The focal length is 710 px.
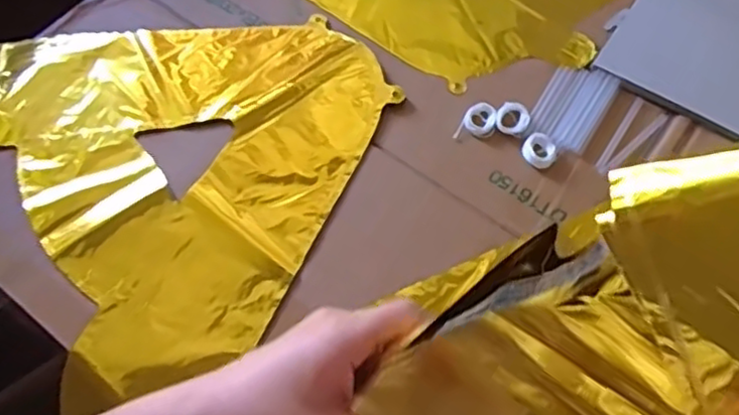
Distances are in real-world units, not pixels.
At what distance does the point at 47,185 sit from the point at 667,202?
1.617 ft

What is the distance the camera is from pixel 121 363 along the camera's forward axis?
1.635ft

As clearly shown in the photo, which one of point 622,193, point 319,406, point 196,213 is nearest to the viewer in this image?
point 622,193

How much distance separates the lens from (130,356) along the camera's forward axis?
1.641 ft

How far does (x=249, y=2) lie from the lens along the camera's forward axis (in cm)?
63.7

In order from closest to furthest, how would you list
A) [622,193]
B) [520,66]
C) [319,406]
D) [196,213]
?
[622,193] < [319,406] < [196,213] < [520,66]

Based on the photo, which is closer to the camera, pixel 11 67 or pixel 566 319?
pixel 566 319

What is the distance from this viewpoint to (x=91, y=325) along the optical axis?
0.499 m

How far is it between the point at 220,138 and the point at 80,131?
0.381 feet

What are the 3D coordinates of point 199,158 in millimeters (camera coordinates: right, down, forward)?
(-132, -39, 552)

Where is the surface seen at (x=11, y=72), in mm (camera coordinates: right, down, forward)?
(-308, -118, 608)

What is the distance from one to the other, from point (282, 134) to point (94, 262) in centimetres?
16.6

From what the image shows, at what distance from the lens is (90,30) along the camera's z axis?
629 millimetres

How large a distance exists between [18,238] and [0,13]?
668mm

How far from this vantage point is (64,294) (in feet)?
1.684

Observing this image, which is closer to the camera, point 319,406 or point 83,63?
point 319,406

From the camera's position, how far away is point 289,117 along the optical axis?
22.26 inches

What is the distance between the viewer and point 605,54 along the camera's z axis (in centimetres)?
58.6

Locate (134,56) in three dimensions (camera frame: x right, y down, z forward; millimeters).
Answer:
(-198, -128, 591)

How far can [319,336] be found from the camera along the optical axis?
33.8 cm

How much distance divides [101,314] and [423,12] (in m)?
0.358

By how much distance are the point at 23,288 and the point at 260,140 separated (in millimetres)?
199

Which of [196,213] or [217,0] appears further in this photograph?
[217,0]
